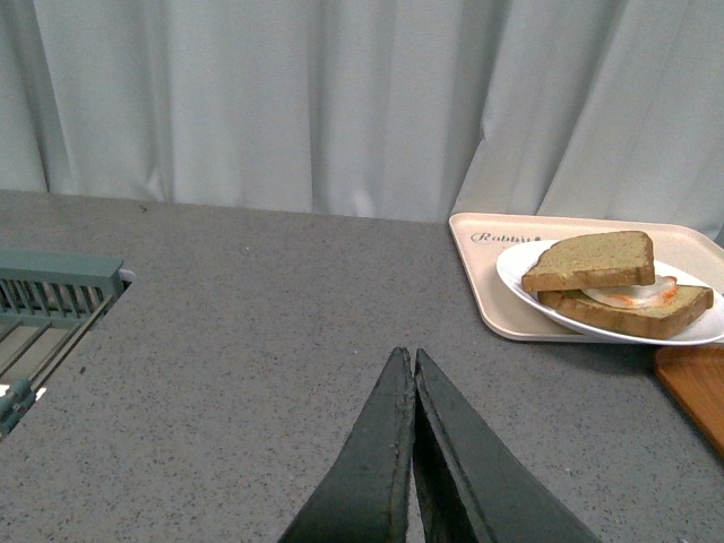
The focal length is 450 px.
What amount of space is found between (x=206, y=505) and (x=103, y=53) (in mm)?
554

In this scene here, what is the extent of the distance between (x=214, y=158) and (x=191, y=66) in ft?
0.395

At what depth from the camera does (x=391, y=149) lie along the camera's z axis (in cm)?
61.2

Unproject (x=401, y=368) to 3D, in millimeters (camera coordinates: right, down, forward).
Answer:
(8, 18, 88)

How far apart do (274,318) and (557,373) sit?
28.0 centimetres

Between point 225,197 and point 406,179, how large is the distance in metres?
0.266

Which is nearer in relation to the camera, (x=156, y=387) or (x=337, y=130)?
(x=156, y=387)

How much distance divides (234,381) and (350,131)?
367 mm

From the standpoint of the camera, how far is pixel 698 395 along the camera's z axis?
401 millimetres

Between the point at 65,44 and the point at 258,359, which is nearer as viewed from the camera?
the point at 258,359

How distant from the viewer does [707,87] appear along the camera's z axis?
56.1 centimetres

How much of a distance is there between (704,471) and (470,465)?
0.390m

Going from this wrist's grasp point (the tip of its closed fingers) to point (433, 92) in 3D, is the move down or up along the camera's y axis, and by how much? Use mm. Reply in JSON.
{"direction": "up", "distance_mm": 255}

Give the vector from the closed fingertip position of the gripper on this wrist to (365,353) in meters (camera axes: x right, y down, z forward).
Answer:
(-0.006, 0.050, 0.327)

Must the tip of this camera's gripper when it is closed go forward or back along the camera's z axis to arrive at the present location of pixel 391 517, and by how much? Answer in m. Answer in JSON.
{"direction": "back", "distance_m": 0.045}

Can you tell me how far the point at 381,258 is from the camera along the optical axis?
0.580 metres

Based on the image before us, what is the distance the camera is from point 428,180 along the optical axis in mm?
634

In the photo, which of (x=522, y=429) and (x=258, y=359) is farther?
(x=258, y=359)

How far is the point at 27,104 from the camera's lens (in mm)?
610

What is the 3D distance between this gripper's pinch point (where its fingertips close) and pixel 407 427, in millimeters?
29

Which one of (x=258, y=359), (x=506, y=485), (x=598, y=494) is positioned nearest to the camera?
(x=506, y=485)

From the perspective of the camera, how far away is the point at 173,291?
0.495 metres

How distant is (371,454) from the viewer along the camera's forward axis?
66 mm

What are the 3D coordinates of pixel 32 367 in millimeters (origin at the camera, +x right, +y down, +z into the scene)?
(-324, 87, 438)

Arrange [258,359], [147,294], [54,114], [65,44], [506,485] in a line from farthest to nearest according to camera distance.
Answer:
[54,114] → [65,44] → [147,294] → [258,359] → [506,485]

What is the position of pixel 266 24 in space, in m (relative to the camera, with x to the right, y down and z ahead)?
(-0.114, -0.302, 0.533)

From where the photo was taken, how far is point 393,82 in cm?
56.3
